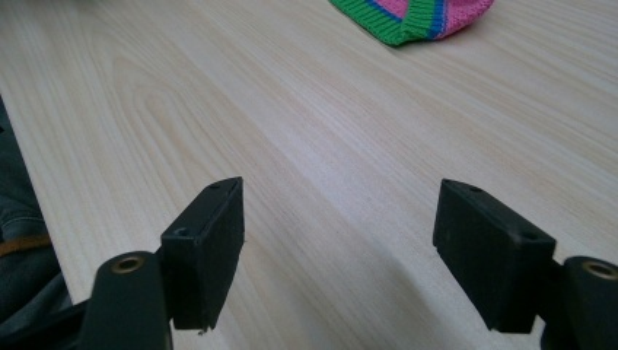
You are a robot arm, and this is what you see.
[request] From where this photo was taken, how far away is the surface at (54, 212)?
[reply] Seen from the camera, the surface at (54, 212) lies at a depth of 148 millimetres.
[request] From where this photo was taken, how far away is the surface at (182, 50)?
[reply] Seen from the camera, the surface at (182, 50) lies at a depth of 209 millimetres.
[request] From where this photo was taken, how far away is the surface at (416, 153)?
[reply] Seen from the camera, the surface at (416, 153) lies at a depth of 149 millimetres.
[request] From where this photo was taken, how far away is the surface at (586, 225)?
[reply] Seen from the camera, the surface at (586, 225) lies at a depth of 124 millimetres.
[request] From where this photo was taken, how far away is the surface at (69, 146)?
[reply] Seen from the camera, the surface at (69, 146) lies at a depth of 170 millimetres.
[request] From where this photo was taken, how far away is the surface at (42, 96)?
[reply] Seen from the camera, the surface at (42, 96) lies at a depth of 195 millimetres.
